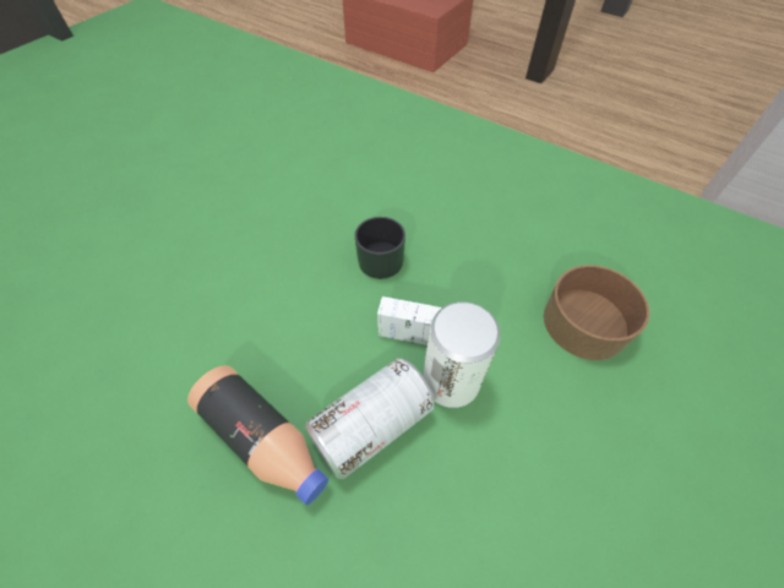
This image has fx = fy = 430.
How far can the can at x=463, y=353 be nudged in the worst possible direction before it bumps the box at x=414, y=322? 0.4 inches.
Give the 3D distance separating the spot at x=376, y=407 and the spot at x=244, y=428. 5.1 inches.
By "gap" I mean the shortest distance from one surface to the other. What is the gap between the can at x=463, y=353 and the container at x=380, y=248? 5.3 inches.
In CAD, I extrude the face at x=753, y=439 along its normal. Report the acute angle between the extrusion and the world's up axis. 0 deg.
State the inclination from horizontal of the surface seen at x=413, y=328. 90 deg.
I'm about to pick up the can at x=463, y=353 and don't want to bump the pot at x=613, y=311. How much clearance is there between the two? 4.3 inches.
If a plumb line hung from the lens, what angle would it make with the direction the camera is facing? 35 deg.
